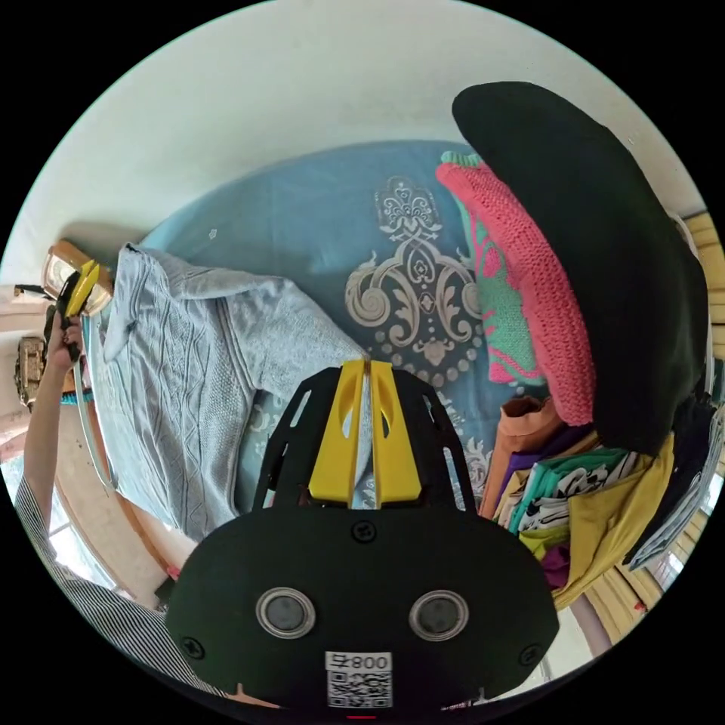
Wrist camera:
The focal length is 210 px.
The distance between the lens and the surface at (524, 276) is 265 mm.
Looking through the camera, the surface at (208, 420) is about 518 mm away.
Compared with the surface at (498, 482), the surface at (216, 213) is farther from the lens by 63 mm.
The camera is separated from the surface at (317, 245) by 464 mm.
